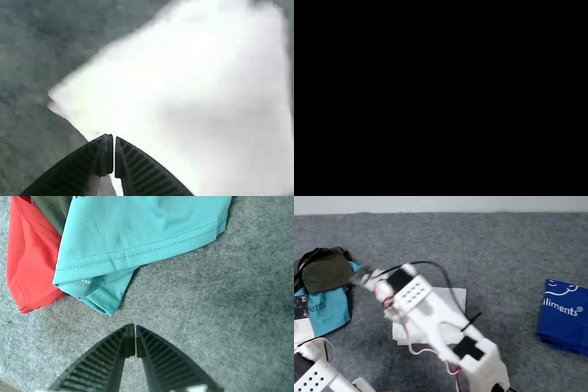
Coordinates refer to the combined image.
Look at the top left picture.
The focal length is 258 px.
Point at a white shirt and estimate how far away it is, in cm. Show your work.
Pixel: (200, 111)
Endpoints: (83, 134), (290, 86)
Size in pixels = sqrt((290 - 83)^2 + (134 - 86)^2) = 212 px
Actual size: about 16.5 cm
Depth = focal length * actual size / size in pixels = 258 * 16.5 / 212 = 20.1 cm
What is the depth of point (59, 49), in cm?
18.4
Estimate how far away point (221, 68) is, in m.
0.190
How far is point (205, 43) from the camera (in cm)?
18.3
